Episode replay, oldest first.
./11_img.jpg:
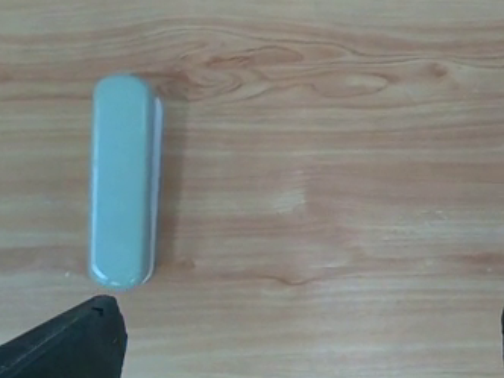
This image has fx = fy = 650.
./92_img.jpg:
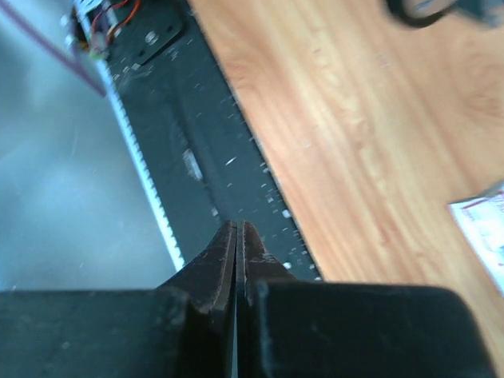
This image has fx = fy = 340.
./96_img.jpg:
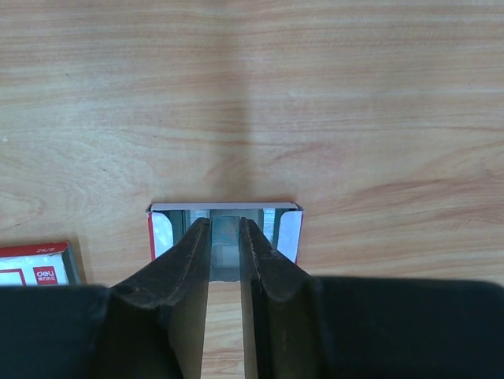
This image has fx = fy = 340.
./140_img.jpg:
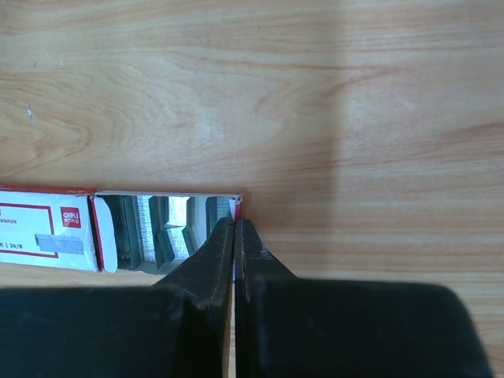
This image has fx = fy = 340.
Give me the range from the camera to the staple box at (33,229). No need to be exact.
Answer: 16 cm
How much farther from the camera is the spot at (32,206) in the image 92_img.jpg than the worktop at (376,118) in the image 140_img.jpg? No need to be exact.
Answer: 30 cm
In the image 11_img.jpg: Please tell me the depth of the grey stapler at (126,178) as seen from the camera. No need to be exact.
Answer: 32 cm
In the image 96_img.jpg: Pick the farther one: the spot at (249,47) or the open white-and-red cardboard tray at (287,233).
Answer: the open white-and-red cardboard tray at (287,233)
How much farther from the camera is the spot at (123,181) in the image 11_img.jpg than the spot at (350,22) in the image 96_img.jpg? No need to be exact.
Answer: 19 cm
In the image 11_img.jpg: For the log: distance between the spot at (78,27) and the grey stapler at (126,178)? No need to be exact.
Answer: 10 cm
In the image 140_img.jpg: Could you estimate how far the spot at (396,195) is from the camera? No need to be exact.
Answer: 14 cm
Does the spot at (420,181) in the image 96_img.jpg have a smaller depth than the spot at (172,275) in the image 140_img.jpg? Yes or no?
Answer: no
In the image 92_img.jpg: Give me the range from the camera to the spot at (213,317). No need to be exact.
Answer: 4 cm
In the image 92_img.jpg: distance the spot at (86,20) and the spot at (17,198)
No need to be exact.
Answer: 25 cm
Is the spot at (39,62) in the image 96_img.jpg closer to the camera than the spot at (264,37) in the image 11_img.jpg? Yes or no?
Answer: yes
